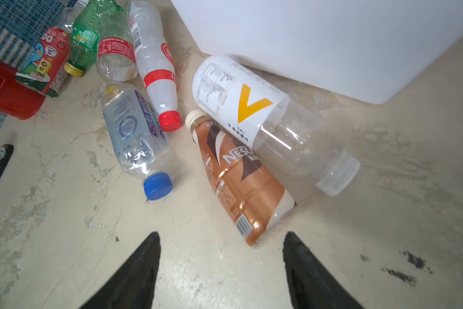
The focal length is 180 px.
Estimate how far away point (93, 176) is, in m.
0.304
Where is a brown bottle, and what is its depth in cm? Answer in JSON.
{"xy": [256, 201], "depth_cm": 15.9}
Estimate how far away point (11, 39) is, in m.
0.452
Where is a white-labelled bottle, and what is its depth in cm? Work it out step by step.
Location: (155, 62)
Opposite edges: (141, 0), (170, 131)
Apparent size = sqrt((170 - 141)**2 + (131 - 0)**2) = 134 px
Actual size ~ 20.2 cm
Depth = focal length * actual size / apparent size = 180 * 20.2 / 134 = 27.1 cm
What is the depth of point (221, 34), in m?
0.231
